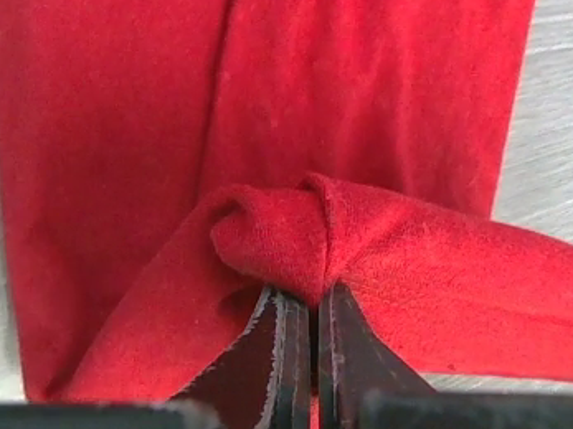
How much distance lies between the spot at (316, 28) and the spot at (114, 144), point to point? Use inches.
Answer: 3.1in.
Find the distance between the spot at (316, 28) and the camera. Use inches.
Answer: 8.7in.
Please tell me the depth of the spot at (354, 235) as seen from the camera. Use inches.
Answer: 5.7in.
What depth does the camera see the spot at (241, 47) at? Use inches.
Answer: 8.1in.
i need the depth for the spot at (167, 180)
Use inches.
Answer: 8.1in.
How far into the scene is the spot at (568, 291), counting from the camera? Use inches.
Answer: 7.5in.
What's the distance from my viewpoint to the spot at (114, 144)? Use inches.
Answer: 7.6in.
